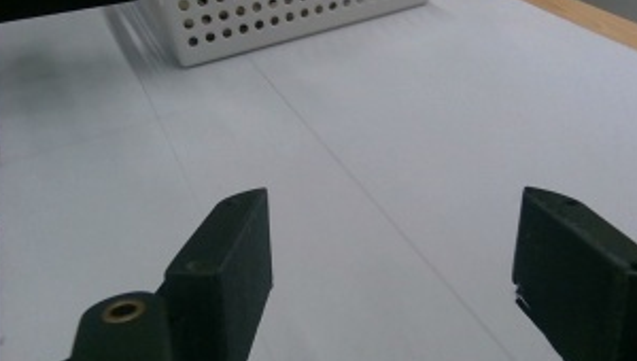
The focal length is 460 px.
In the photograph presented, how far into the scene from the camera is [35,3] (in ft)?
3.502

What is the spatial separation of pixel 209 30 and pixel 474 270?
288 millimetres

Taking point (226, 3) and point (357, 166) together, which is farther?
point (226, 3)

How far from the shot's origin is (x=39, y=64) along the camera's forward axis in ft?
1.400

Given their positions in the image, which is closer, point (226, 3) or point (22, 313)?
point (22, 313)

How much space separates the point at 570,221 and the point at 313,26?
1.264 feet

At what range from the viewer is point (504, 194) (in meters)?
0.274

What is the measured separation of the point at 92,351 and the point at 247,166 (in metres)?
0.251

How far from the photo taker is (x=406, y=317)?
0.218 m

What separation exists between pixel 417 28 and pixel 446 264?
0.281m

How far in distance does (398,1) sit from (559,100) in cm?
19.7

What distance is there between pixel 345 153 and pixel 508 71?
172mm

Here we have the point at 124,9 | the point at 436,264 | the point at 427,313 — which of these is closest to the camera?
the point at 427,313

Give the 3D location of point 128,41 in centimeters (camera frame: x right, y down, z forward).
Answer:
(-17.9, -13.2, 45.4)

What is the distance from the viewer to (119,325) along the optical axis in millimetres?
65

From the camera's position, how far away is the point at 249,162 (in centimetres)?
31.1

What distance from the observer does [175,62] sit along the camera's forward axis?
16.41 inches

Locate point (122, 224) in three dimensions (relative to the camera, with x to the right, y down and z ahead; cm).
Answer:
(-11.4, 2.6, 27.7)

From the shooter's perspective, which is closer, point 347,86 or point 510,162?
point 510,162

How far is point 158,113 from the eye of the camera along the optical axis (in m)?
0.361

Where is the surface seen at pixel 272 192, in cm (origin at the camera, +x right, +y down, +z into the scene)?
(-2.8, 0.7, 28.9)

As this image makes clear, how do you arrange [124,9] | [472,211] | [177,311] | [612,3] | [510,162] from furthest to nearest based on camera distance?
[612,3] > [124,9] > [510,162] > [472,211] > [177,311]

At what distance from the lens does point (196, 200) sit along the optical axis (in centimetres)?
28.8
